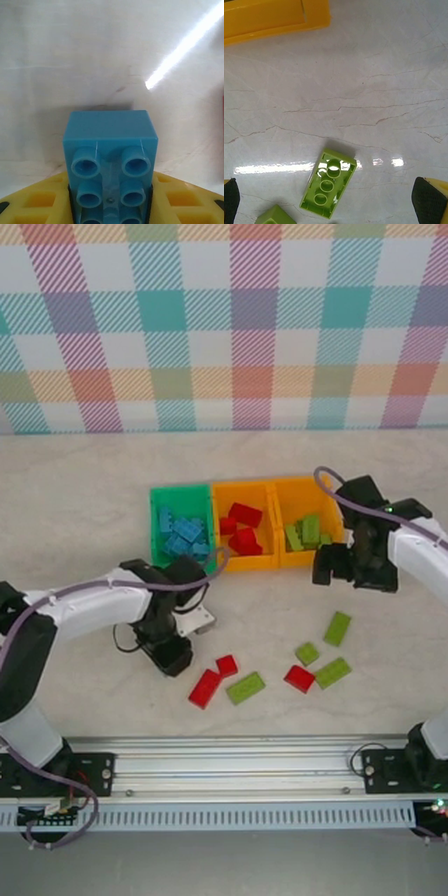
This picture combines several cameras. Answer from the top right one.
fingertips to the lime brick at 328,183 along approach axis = 7.1 centimeters
